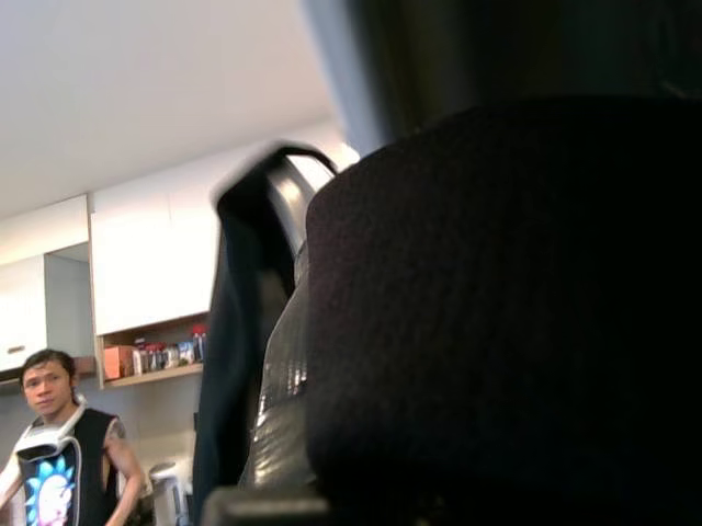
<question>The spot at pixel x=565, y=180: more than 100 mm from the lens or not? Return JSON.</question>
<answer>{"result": false}</answer>
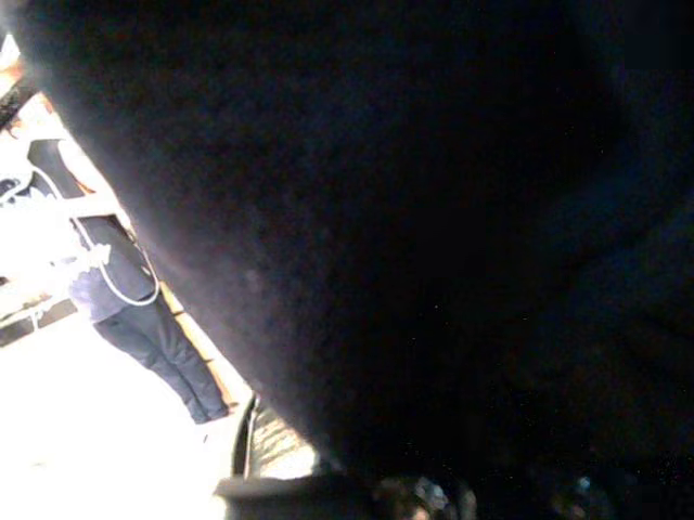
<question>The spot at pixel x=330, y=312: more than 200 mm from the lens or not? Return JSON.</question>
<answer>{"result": false}</answer>
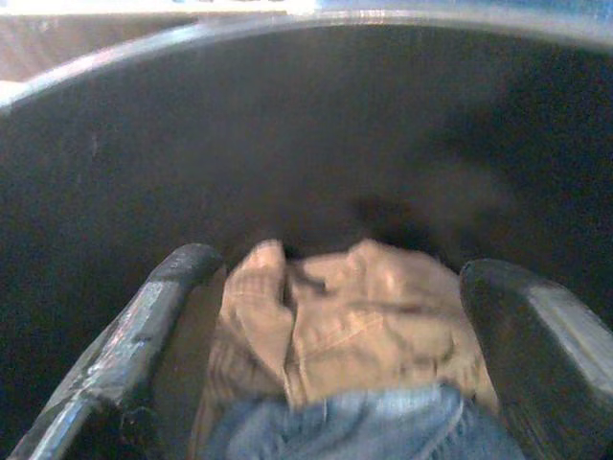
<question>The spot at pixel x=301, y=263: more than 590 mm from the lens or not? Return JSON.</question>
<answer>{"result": false}</answer>
